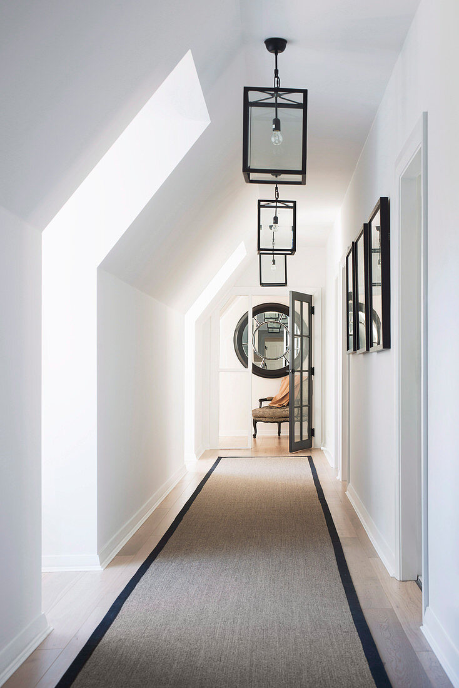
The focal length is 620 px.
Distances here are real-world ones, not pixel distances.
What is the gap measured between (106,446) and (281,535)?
4.13ft

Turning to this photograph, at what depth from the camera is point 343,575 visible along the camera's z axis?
314 cm

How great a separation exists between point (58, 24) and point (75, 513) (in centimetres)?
238

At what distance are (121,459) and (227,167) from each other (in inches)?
81.6

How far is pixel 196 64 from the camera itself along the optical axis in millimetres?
2795

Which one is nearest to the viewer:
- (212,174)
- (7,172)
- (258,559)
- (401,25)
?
(7,172)

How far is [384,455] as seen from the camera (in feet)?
11.6

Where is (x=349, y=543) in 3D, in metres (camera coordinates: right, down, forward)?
(0.72, 1.21, 3.73)

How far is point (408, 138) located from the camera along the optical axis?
2836 mm

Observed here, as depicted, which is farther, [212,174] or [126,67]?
[212,174]

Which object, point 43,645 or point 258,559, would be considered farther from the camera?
point 258,559

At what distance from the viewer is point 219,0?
249 cm

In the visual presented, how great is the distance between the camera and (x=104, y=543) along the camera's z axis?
3387mm

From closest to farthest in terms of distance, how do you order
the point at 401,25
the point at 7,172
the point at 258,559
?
the point at 7,172, the point at 401,25, the point at 258,559

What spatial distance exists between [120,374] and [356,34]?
226 cm

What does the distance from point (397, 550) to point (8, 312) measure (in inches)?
85.9

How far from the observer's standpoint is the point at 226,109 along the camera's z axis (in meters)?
3.48

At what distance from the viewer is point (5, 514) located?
218 centimetres

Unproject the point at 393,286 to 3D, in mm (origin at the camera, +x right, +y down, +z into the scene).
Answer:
(860, -303, 3238)

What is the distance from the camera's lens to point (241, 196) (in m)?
5.22

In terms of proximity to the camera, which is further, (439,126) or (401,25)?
(401,25)

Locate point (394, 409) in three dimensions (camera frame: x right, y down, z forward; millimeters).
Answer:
(842, 333, 3146)

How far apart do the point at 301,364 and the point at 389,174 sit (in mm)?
4299
